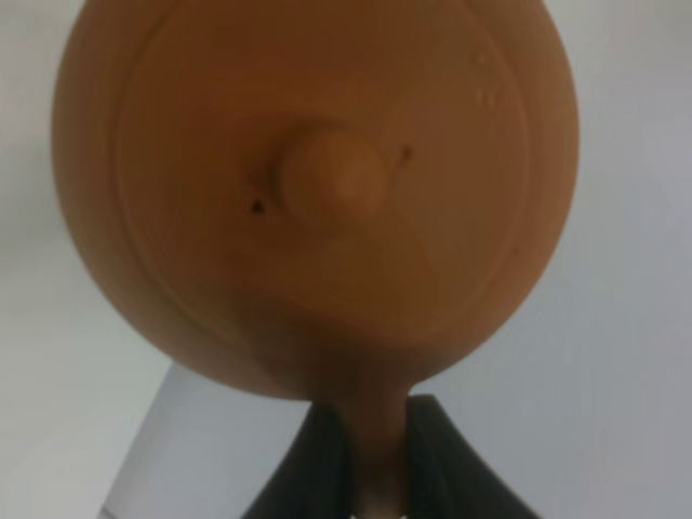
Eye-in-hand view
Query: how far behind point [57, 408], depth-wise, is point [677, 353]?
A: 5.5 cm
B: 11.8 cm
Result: B
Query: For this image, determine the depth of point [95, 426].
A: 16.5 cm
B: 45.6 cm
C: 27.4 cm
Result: C
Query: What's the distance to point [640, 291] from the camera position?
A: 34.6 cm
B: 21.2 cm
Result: A
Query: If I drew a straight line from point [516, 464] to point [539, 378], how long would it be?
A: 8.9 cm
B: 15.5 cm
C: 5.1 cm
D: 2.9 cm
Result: C
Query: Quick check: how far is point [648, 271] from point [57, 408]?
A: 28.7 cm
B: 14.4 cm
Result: A
